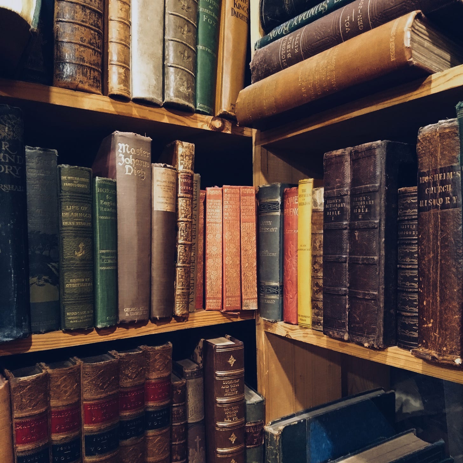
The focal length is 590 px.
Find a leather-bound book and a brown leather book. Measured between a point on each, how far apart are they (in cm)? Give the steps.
Leather-bound book: pixel (375, 241), depth ≈ 64.9 cm
Brown leather book: pixel (131, 222), depth ≈ 71.5 cm
Difference across the image ≈ 27.8 cm
Depth difference = 71.5 - 64.9 = 6.6 cm
Total distance = √(difference across the image² + depth difference²) = √(27.8² + 6.6²) = 28.6 cm
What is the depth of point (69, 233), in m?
0.68
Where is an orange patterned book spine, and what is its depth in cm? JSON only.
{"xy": [248, 248], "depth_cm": 80.6}
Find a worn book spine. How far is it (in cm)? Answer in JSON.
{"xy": [336, 243], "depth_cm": 69.4}
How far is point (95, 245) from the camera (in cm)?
70.0
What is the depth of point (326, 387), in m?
0.93
